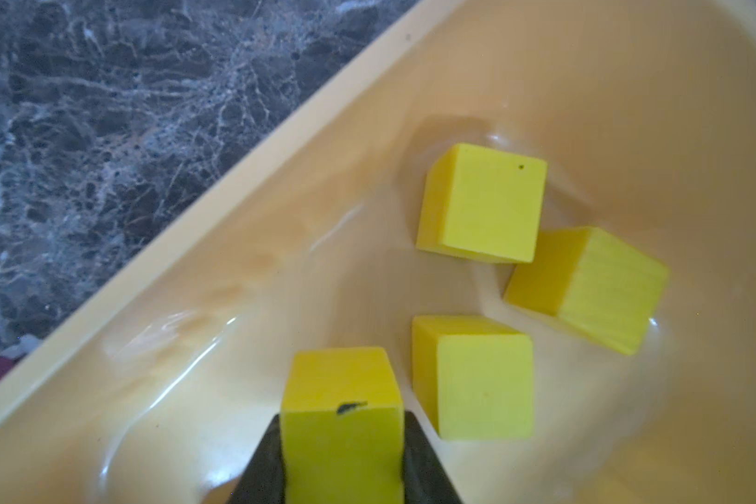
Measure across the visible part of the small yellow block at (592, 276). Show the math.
Real size: about 3.0 cm
Edge pixels: (567, 328), (613, 235)
Size in pixels = sqrt((613 - 567)^2 + (328 - 235)^2) = 104 px
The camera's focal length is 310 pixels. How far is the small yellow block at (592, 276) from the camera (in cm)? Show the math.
Depth = focal length * real size / size in pixels = 310 * 3.0 / 104 = 8.9 cm
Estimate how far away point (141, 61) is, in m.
0.124
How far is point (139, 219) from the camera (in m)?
0.124
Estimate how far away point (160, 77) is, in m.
0.124
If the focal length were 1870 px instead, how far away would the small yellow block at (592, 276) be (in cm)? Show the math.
Depth = focal length * real size / size in pixels = 1870 * 3.0 / 104 = 53.9 cm
